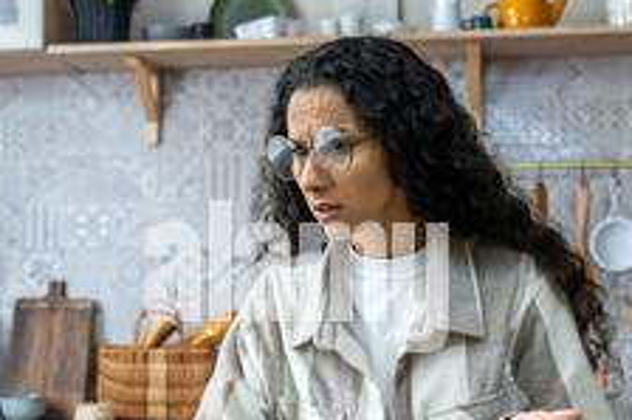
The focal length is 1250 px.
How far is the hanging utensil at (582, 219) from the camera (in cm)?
279.9
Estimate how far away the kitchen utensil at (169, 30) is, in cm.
284.6
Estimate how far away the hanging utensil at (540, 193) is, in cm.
275.8
